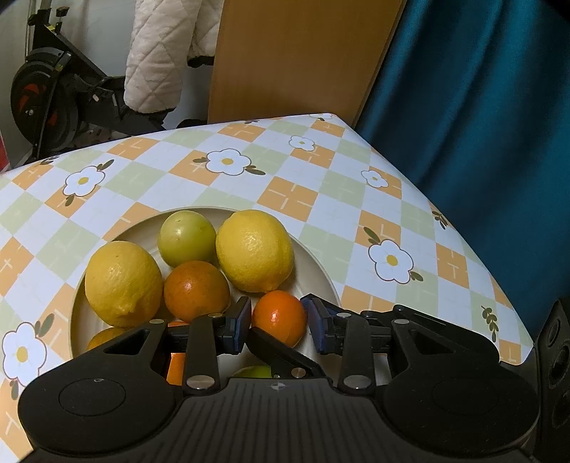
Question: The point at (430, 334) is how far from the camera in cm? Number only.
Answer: 8.2

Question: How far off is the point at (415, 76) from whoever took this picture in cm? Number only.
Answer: 38.2

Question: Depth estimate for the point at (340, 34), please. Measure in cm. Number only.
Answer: 36.3

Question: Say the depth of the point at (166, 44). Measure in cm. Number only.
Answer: 44.8

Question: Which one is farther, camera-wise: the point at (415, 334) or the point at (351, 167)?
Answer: point at (351, 167)

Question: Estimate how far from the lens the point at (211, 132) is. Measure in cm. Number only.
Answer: 34.9

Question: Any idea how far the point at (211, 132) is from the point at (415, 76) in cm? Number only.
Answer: 38.5

